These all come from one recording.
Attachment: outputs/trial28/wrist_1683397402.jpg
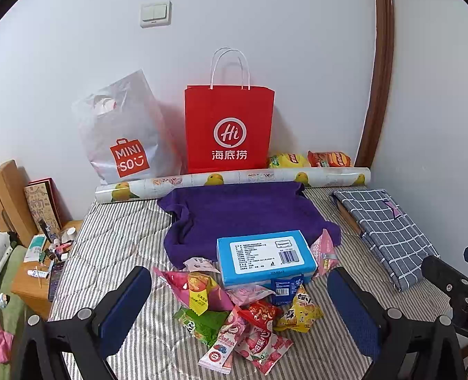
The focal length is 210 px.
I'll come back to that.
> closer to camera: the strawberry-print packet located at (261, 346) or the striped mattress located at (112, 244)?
the strawberry-print packet
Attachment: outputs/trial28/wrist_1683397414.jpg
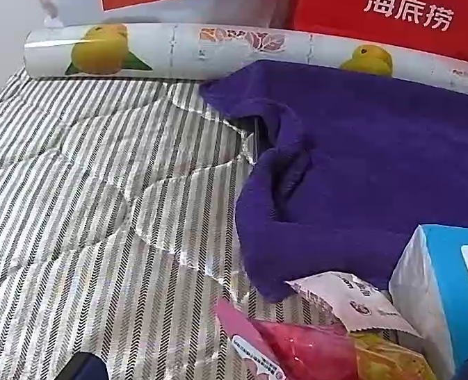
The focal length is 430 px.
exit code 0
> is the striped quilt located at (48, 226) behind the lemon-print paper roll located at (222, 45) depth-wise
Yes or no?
no
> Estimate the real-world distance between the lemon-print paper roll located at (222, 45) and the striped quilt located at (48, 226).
0.215 m
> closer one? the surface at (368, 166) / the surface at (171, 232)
the surface at (171, 232)
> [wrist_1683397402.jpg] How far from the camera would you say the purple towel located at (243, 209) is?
0.521 m
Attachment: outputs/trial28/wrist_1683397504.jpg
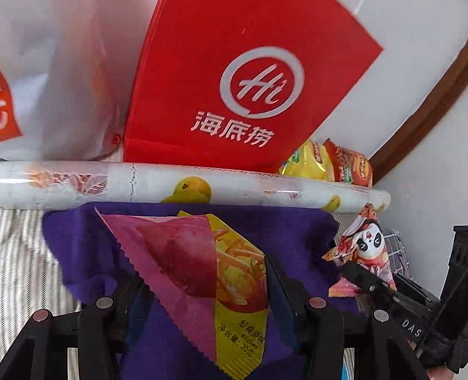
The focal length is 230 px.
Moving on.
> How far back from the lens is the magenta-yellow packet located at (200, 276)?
0.097 m
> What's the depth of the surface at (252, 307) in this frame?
0.096 m
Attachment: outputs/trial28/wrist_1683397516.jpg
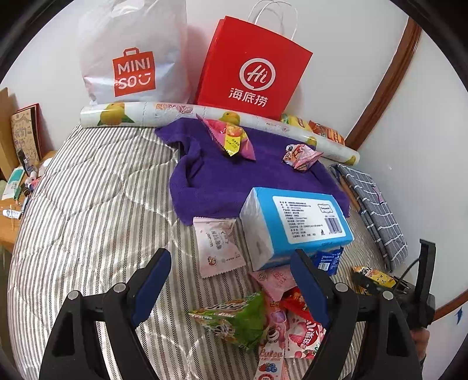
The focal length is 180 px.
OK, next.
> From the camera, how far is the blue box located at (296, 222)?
0.201 m
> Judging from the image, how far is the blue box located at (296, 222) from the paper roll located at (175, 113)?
0.299 m
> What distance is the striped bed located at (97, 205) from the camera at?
0.194 m
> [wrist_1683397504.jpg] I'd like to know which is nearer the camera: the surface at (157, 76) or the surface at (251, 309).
the surface at (251, 309)
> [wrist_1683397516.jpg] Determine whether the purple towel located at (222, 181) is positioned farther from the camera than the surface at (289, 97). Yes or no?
no
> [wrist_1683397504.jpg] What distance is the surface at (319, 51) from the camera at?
0.181 m
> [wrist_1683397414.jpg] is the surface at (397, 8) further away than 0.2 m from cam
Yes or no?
yes
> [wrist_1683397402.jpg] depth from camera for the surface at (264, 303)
0.283 m
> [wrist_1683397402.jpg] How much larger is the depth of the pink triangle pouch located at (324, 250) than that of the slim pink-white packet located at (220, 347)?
0.128 m
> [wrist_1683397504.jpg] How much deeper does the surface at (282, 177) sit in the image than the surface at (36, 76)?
0.195 m
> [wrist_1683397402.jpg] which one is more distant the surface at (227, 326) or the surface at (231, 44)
the surface at (231, 44)
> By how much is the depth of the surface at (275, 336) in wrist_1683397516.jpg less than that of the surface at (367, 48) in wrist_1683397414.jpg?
0.237 m
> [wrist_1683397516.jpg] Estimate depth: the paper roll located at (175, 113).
0.316 m
